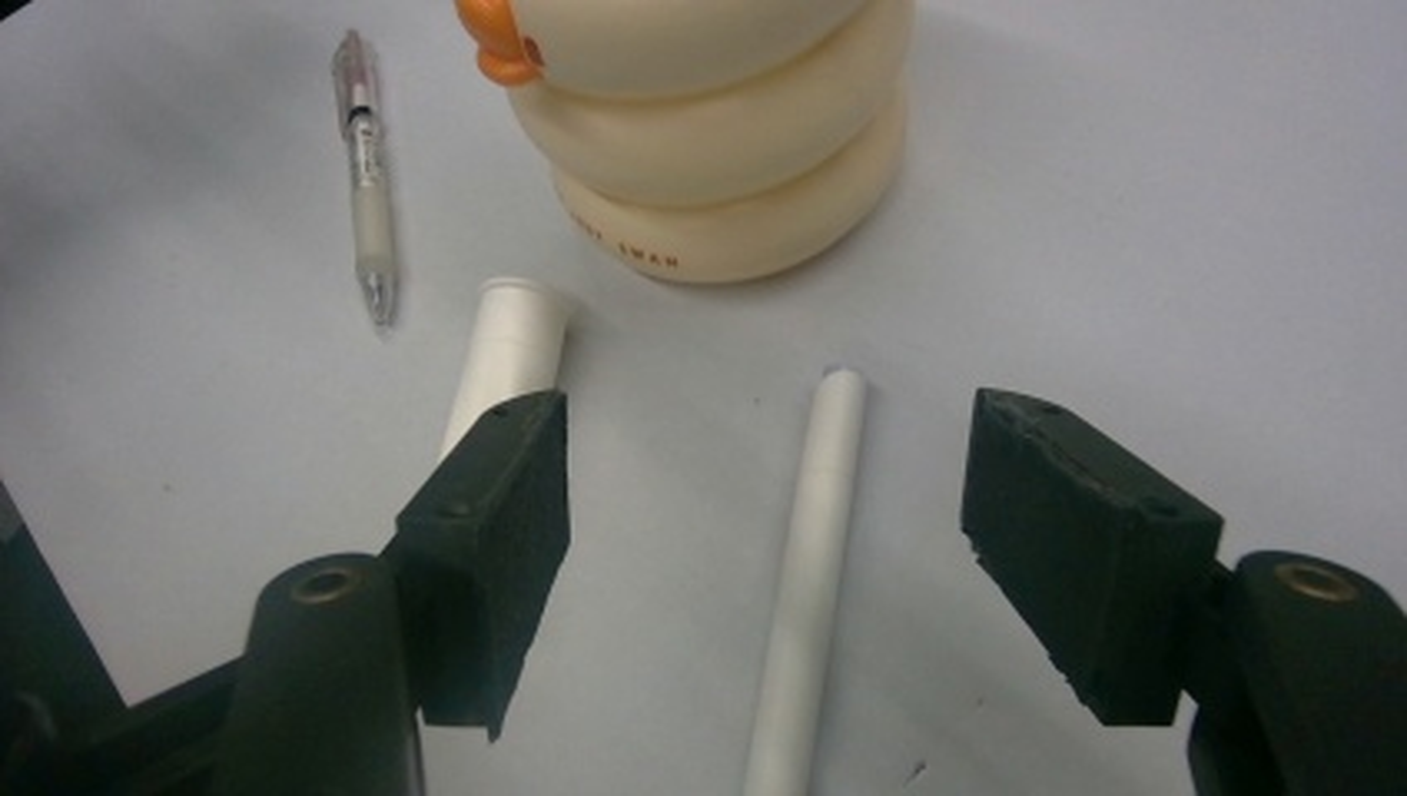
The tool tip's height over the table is 6 cm.
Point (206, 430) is 0 cm above the table.
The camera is 17 cm above the table.
